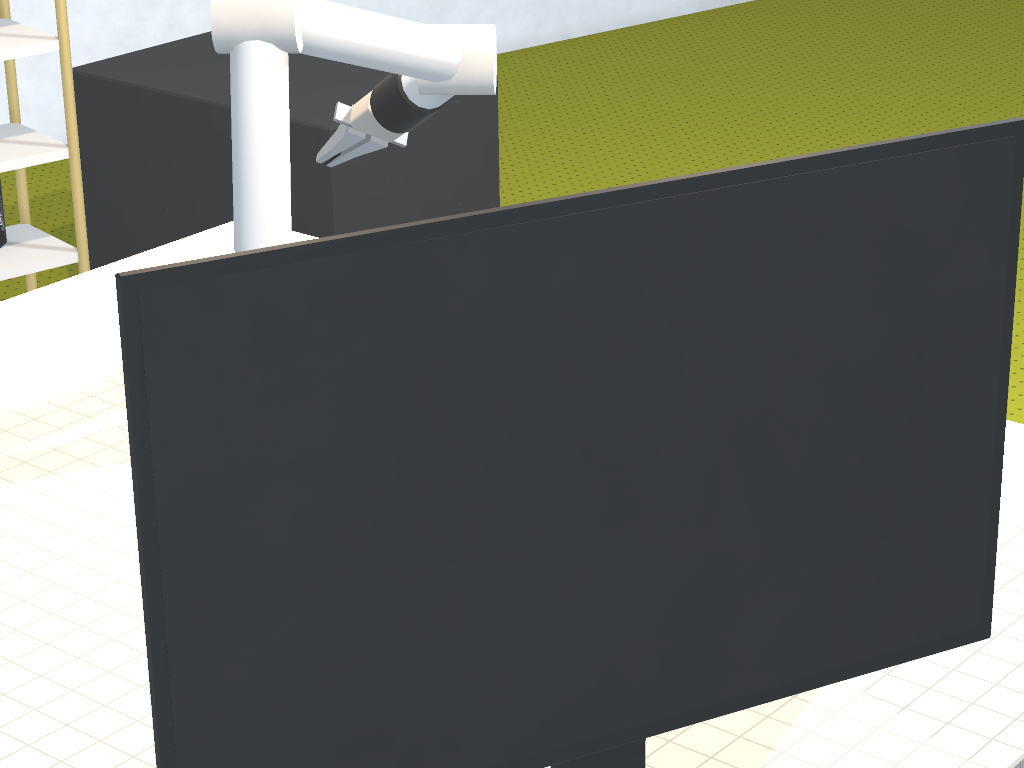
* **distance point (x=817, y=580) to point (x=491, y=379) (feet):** 1
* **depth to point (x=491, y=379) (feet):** 4
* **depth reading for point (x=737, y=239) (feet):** 4
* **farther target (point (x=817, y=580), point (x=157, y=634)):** point (x=817, y=580)
